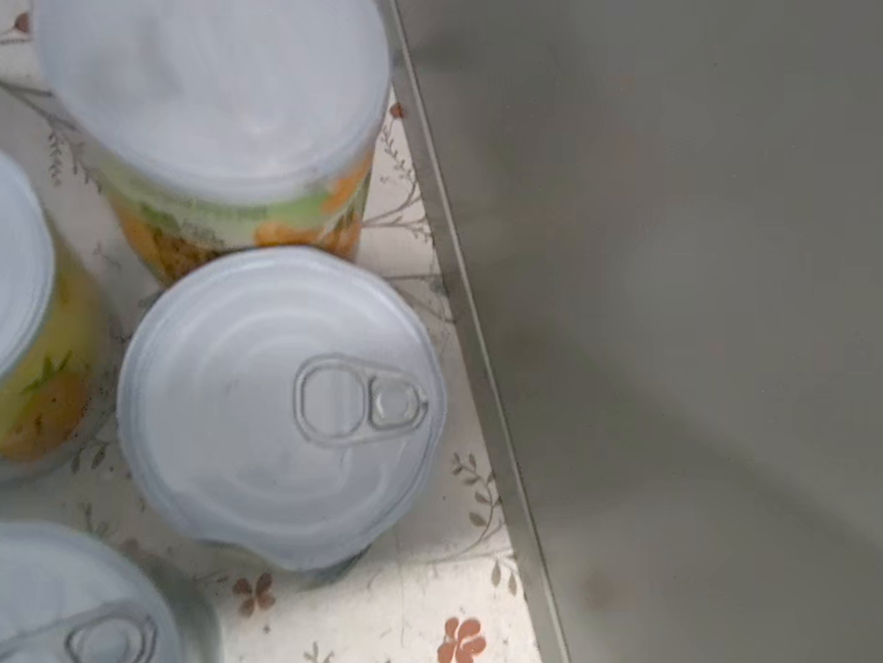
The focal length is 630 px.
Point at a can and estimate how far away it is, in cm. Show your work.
Position in the image: (209, 31)
Edge pixels: (54, 92), (388, 49)
Span in pixels = sqrt((388 - 54)**2 + (92 - 49)**2) = 337 px
Physical span ~ 7.2 cm
Depth = focal length * physical span / span in pixels = 630 * 7.2 / 337 = 13.5 cm
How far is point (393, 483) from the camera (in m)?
0.158
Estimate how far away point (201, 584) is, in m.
0.192
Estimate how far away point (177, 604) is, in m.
0.189
